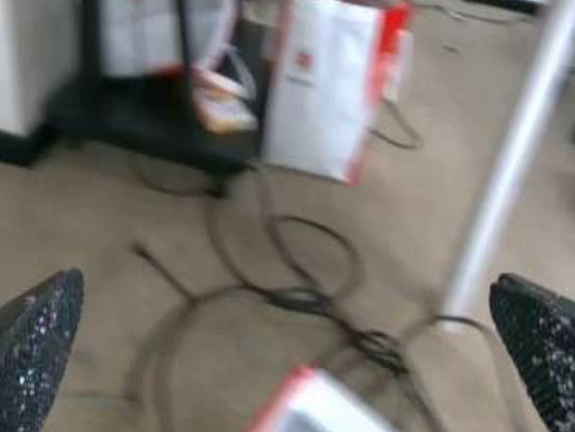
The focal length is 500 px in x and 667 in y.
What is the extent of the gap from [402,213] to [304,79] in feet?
0.971

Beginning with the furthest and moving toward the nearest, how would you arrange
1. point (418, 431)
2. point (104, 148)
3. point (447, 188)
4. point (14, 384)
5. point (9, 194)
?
point (447, 188) > point (104, 148) > point (9, 194) > point (418, 431) > point (14, 384)

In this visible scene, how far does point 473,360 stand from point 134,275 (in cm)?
52.9

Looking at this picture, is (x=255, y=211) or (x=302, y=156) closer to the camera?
(x=255, y=211)

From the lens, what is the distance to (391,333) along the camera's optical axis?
810 millimetres

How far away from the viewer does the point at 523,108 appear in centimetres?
65.2

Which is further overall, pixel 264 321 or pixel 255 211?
pixel 255 211

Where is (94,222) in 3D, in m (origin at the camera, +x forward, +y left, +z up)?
(0.839, 0.331, -0.009)

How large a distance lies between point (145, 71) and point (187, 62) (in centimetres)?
10.9

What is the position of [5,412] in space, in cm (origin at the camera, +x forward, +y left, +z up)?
(7.8, 4.7, -2.5)

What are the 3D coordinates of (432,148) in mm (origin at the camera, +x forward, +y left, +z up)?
(1329, -371, 125)

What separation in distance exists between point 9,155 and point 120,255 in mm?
298

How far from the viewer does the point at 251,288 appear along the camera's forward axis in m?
0.811

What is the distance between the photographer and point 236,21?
1299 millimetres

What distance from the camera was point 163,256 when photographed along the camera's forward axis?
817 mm

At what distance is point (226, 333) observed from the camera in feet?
2.397

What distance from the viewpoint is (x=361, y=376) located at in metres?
0.718

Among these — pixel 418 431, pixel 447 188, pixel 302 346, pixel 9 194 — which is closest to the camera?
pixel 418 431

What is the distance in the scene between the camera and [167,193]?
939 mm

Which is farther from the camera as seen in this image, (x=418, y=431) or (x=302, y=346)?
(x=302, y=346)

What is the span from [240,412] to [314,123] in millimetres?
545

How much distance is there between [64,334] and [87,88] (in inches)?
37.38

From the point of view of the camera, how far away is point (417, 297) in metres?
0.893
